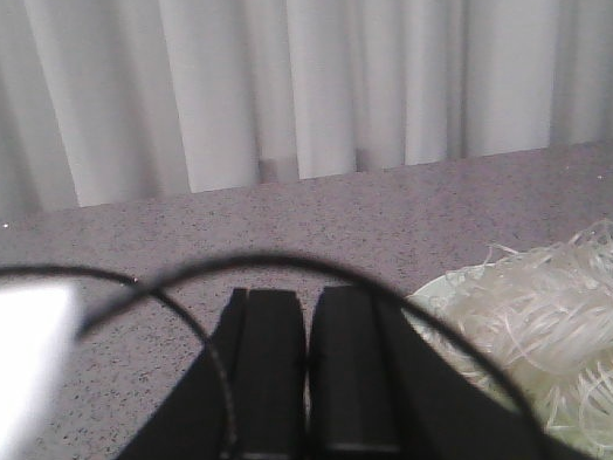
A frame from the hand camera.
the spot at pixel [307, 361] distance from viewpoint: 9.8 cm
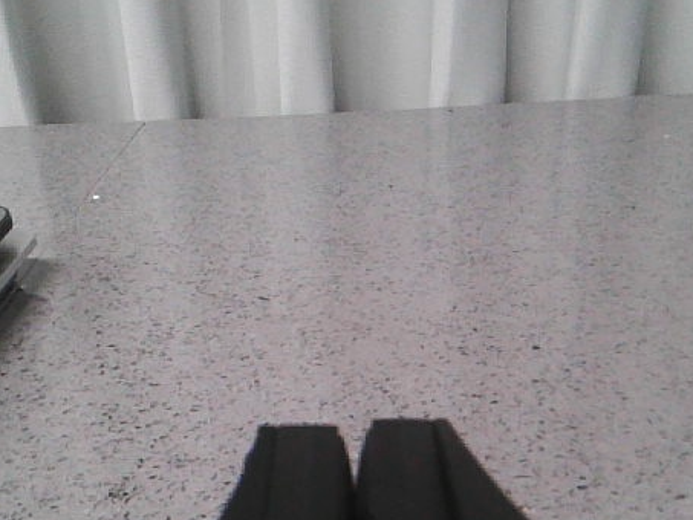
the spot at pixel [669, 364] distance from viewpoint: 29.5 cm
